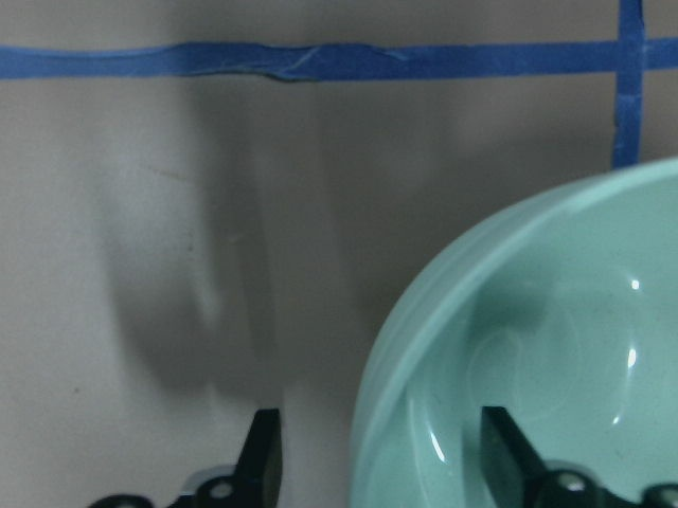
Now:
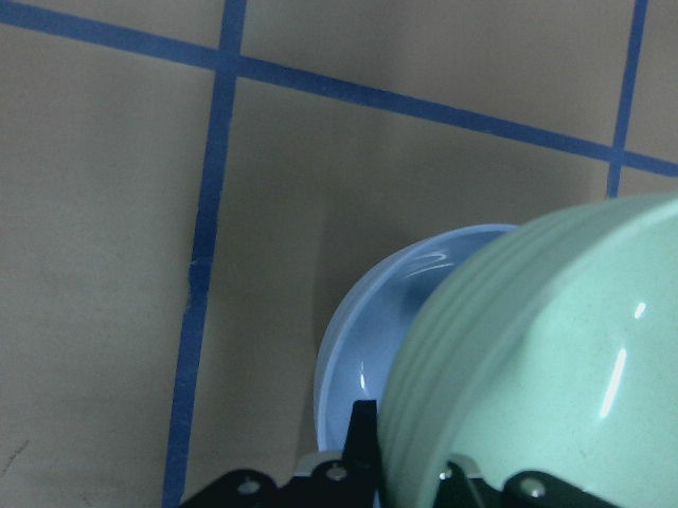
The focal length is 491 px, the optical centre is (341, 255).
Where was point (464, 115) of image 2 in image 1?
out of view
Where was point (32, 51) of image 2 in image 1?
out of view
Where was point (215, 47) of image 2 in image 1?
out of view
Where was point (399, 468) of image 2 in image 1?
on the gripper
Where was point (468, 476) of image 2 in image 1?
on the gripper
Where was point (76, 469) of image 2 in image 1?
out of view
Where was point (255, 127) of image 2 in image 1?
out of view
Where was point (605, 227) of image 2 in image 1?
moved
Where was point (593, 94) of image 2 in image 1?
out of view
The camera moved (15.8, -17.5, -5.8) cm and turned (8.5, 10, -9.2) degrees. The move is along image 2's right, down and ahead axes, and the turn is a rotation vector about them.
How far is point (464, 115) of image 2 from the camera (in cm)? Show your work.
Match in image 1: out of view, so can't triangulate
Depth by eye ≈ 26.9 cm
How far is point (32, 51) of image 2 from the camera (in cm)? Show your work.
Match in image 1: out of view, so can't triangulate
Depth by eye ≈ 20.4 cm
